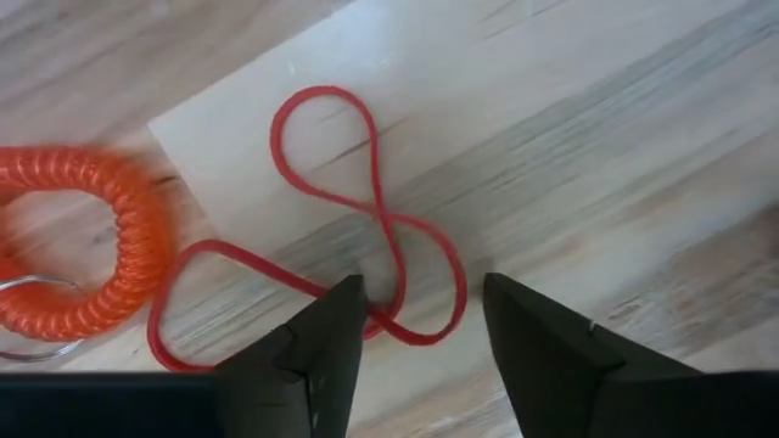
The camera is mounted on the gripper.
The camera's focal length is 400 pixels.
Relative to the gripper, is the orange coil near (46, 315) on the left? yes
